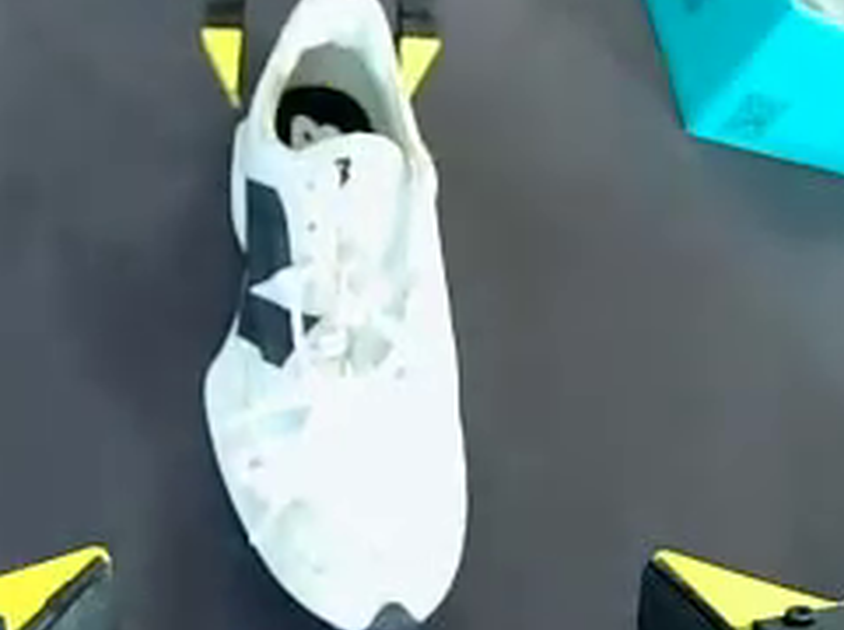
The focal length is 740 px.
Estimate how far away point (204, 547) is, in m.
0.316
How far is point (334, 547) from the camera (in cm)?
27.3
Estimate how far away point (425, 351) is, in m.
0.295
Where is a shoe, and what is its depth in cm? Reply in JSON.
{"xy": [327, 397], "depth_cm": 28.3}
